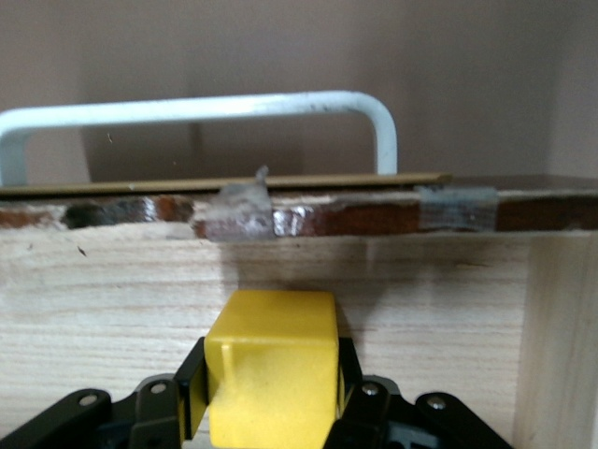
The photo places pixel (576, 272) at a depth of 13.6 centimeters.
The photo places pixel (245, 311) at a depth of 15.5 centimeters.
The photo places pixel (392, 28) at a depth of 24.9 centimeters.
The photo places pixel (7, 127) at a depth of 14.4 centimeters.
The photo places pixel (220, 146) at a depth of 28.2 centimeters.
